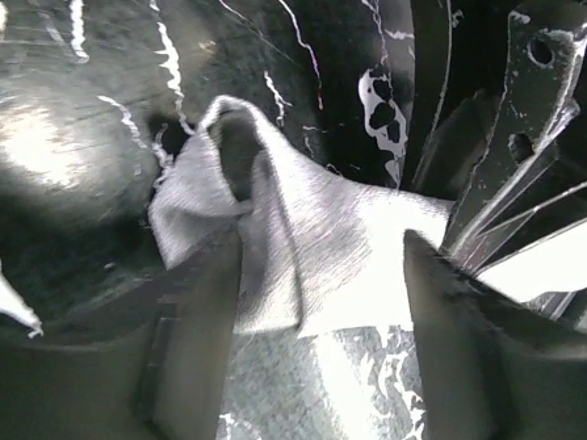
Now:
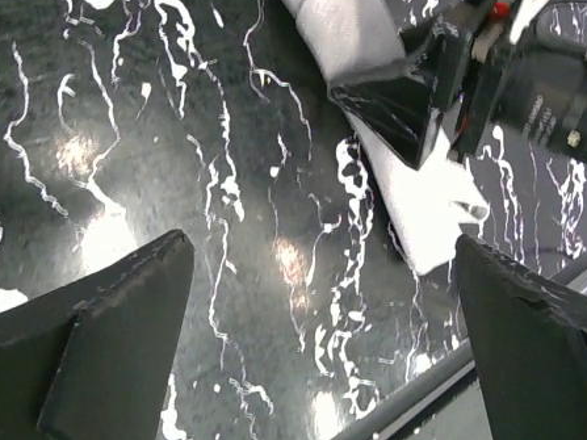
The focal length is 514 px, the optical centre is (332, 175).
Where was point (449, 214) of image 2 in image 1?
hidden
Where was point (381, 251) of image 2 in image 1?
hidden
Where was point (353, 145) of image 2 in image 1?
[382, 76]
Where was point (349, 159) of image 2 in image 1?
[379, 100]
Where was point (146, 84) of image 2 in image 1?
out of view
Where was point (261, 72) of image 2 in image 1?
out of view
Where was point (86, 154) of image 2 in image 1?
out of view
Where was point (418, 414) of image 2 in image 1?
hidden
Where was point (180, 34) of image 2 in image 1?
out of view
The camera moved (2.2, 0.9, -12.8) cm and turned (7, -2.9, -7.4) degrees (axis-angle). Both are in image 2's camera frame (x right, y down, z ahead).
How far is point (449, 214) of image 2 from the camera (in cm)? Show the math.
Match in image 1: hidden, so can't triangulate
Depth ~ 38.1 cm
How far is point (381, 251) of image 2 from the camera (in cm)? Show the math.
Match in image 1: hidden, so can't triangulate
Depth ~ 37.9 cm
